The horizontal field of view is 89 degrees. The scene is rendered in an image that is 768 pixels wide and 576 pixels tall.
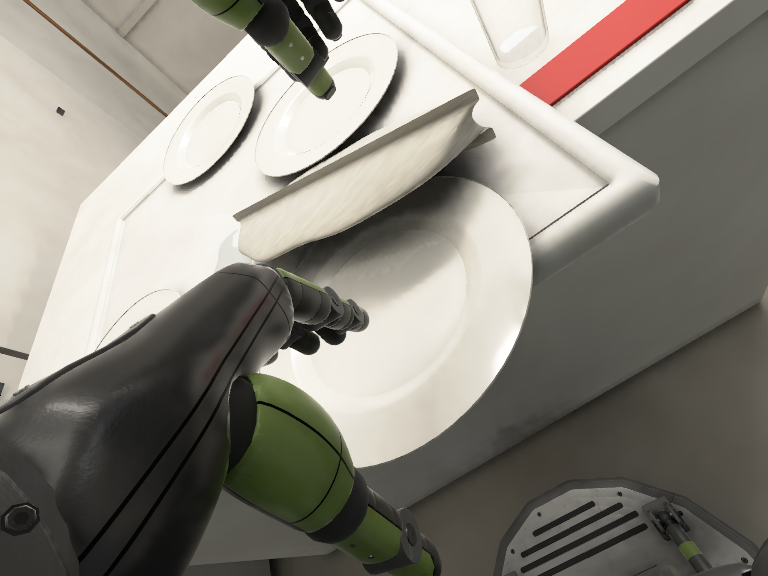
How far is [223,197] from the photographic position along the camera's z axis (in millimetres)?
685

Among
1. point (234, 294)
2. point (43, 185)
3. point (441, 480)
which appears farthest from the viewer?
point (43, 185)

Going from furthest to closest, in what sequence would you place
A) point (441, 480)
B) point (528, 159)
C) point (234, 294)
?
point (441, 480) > point (528, 159) > point (234, 294)

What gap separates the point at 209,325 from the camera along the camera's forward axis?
0.097m

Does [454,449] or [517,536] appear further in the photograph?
[454,449]

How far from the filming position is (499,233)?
0.992 feet

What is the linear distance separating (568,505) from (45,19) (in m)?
3.622

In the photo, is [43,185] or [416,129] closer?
[416,129]

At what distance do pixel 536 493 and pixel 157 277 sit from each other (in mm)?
1058

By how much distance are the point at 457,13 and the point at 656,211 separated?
41.7 centimetres

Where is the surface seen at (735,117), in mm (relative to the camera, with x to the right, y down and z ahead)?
(422, -205, 467)

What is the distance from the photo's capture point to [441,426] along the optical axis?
9.70 inches

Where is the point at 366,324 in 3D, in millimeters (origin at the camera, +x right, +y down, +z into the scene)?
(-10, 21, 219)

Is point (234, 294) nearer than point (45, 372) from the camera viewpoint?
Yes

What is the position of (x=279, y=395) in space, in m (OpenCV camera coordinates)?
(-0.026, 0.027, 0.096)

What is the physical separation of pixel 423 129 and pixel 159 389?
0.345m

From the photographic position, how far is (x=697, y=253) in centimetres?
67.9

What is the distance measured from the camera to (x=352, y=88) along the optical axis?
59.3cm

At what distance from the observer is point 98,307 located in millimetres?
748

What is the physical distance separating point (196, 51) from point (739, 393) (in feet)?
14.139

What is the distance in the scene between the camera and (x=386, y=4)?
652mm

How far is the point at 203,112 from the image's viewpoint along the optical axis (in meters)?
0.892

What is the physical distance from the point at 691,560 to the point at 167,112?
3.760 metres
